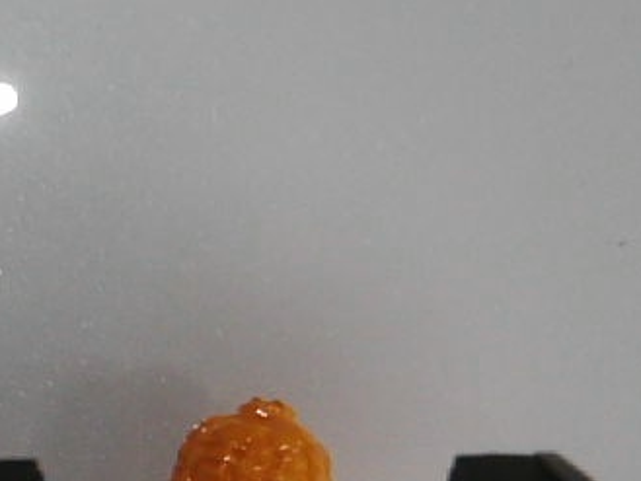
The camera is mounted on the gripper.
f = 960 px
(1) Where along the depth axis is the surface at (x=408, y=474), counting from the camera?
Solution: The surface at (x=408, y=474) sits about 11.8 inches away.
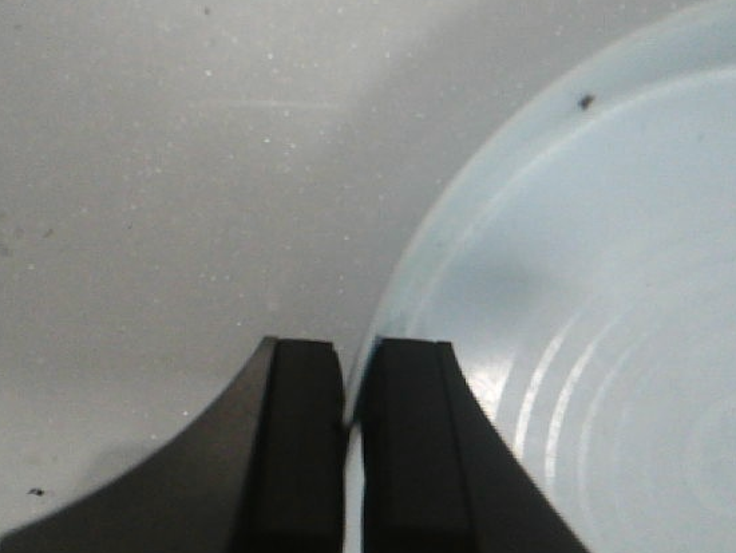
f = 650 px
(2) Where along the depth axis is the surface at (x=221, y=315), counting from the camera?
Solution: The surface at (x=221, y=315) sits about 5.1 inches away.
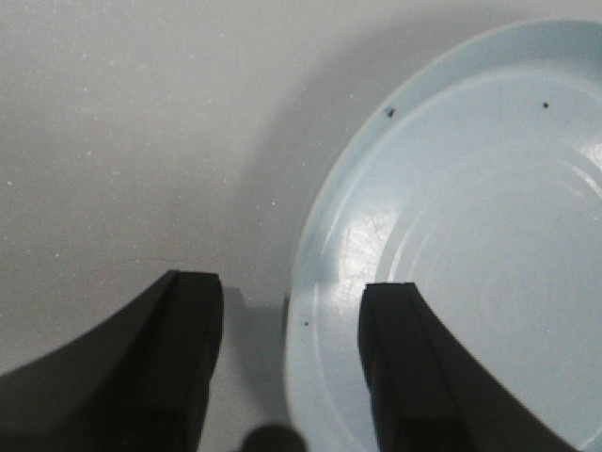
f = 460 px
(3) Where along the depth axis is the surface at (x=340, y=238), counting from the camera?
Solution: The surface at (x=340, y=238) sits about 6.0 inches away.
